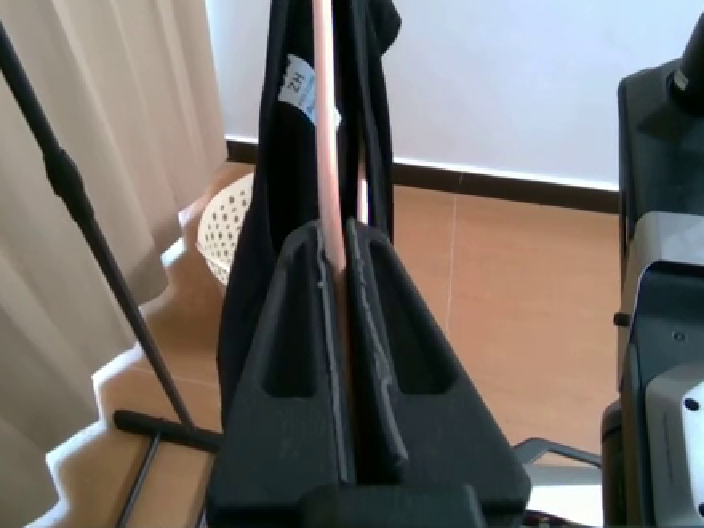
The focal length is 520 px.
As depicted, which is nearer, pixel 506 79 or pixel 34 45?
pixel 34 45

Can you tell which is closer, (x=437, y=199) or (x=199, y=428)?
(x=199, y=428)

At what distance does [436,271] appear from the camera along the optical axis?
152.1 centimetres

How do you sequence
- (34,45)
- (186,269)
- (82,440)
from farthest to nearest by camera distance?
(186,269) > (82,440) > (34,45)

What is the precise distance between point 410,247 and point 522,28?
0.641 meters

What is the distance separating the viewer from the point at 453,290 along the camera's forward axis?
1.479 meters

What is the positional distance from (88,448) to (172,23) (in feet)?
3.380

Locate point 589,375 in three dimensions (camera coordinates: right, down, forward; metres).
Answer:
(0.570, 0.269, 1.315)

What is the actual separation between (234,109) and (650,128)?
138.0 centimetres

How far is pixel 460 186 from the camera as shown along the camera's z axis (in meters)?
1.695

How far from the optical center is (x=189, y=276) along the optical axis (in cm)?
147.3

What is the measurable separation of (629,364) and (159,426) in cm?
106.3

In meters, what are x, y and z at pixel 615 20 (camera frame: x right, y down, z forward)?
(0.591, -0.553, 1.226)

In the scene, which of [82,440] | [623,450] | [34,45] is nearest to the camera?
[623,450]

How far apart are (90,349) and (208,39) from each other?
887 millimetres

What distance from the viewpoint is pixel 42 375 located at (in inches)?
36.87

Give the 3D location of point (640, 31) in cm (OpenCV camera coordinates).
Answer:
(65.0, -52.9, 123.5)

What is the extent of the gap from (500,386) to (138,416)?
2.844 ft

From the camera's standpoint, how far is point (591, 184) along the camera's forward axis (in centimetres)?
158.4

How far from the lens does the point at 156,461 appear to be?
1135 mm

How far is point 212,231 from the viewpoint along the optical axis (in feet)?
4.047

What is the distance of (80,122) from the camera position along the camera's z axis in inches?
32.69
